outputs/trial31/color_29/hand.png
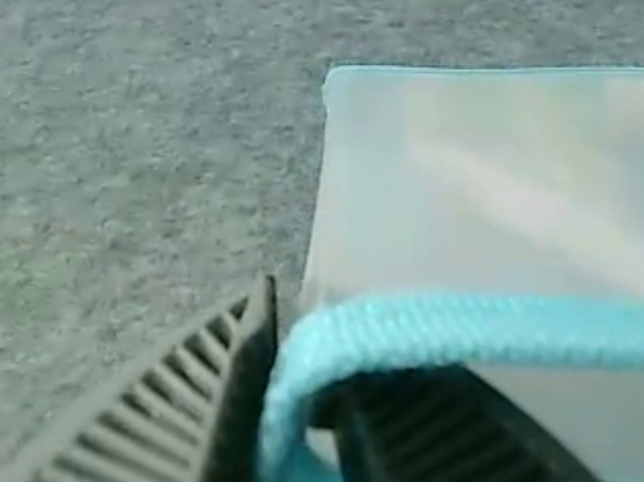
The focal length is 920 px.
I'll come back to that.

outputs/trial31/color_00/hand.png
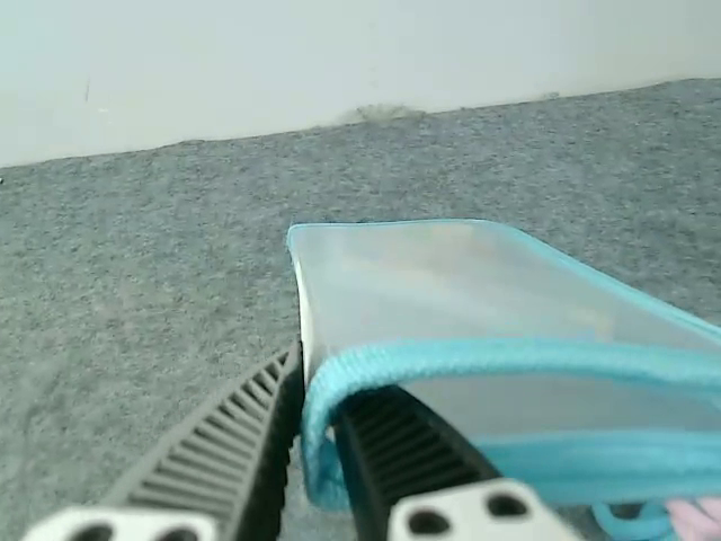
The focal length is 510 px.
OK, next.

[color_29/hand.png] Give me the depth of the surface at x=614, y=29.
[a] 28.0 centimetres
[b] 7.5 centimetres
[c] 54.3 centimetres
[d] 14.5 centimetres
a
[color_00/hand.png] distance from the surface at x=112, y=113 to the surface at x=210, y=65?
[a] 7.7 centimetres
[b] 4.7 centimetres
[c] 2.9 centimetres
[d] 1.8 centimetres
a
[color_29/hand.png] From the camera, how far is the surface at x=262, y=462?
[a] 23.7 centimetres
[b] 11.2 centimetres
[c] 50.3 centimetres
b
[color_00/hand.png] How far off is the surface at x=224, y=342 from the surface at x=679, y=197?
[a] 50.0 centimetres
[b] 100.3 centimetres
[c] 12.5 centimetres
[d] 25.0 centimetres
d
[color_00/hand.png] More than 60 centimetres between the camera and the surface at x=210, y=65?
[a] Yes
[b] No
b
